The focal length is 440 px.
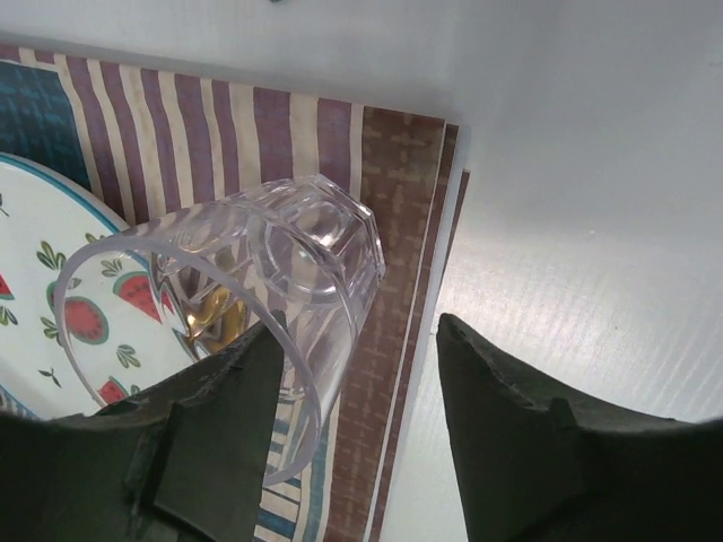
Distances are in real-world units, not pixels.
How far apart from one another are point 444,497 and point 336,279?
0.564 ft

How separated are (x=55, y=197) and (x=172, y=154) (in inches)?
2.90

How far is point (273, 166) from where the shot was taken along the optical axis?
0.181 m

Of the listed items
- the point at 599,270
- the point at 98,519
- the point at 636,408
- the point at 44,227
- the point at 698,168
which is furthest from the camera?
the point at 44,227

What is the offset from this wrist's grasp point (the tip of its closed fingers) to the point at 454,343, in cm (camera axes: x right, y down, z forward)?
(2.7, 0.3, -2.7)

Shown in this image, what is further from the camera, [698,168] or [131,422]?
[698,168]

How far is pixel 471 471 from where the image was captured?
0.341ft

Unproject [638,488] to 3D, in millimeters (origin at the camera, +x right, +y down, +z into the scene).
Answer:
(30, 24, 47)

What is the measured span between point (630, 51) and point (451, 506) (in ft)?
0.757

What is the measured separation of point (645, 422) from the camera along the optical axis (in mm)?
65

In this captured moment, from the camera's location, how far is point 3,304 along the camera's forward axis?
28.1 cm

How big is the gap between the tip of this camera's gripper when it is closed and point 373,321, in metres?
0.053

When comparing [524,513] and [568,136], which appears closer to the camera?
[524,513]

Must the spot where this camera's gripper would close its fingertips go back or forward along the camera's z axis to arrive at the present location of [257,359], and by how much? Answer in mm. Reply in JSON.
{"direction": "back", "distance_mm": 41}

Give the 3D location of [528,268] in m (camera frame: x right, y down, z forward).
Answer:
(0.062, -0.001, 0.169)

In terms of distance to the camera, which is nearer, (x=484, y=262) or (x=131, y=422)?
(x=131, y=422)

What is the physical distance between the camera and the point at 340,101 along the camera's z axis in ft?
0.533

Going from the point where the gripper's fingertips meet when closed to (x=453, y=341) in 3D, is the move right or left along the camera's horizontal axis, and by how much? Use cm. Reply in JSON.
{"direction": "right", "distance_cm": 2.6}

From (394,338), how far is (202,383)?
0.407 feet

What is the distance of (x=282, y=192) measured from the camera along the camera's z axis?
0.163 m

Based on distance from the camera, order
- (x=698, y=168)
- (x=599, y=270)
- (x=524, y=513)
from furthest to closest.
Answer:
(x=599, y=270) > (x=698, y=168) > (x=524, y=513)

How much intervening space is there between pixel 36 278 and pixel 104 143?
0.110m

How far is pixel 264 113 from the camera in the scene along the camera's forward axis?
6.67 inches

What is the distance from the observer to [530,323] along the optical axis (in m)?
0.179

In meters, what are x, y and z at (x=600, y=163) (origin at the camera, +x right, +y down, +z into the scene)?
(0.078, -0.035, 0.144)

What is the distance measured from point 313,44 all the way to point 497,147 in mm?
75

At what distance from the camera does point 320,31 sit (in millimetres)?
154
